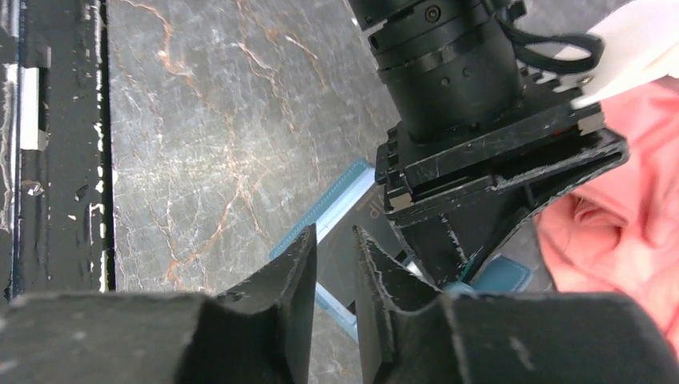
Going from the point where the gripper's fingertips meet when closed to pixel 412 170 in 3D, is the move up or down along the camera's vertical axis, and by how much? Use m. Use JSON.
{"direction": "up", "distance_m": 0.027}

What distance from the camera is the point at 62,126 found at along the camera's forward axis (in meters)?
0.269

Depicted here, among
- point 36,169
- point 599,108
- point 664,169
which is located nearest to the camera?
point 599,108

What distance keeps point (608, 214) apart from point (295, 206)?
0.223 metres

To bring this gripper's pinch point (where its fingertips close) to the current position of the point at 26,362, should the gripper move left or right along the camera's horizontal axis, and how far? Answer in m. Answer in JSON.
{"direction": "left", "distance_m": 0.025}

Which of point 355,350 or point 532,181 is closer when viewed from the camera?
point 532,181

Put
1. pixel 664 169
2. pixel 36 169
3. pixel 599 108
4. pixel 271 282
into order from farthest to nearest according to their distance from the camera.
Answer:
pixel 36 169 → pixel 664 169 → pixel 599 108 → pixel 271 282

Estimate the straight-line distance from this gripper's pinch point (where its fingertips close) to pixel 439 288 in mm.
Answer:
79

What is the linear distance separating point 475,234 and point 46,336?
0.171m

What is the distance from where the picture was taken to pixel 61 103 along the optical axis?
27.3 cm

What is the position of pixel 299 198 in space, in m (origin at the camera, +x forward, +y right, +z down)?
(0.269, -0.030, 0.004)

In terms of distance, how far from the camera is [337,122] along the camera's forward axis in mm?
283

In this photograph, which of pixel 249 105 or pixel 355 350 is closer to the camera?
pixel 355 350

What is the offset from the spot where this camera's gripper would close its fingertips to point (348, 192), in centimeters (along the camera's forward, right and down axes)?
(10.6, 1.0, -1.7)

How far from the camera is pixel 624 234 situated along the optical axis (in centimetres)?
24.4

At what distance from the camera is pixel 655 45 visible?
127 mm

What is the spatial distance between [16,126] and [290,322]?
321mm

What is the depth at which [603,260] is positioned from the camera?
0.806 ft

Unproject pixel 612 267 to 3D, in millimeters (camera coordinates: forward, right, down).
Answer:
(240, 192, 52)

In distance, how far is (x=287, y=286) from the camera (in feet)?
0.269

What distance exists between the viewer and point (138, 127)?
0.273 meters

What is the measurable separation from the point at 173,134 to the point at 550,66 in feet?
0.837

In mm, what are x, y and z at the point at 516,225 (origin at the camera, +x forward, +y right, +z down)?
(162, 84, 15)

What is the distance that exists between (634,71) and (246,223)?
0.235 m

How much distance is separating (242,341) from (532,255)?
0.918 ft

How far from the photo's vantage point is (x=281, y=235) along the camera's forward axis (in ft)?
0.861

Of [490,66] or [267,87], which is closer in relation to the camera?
[490,66]
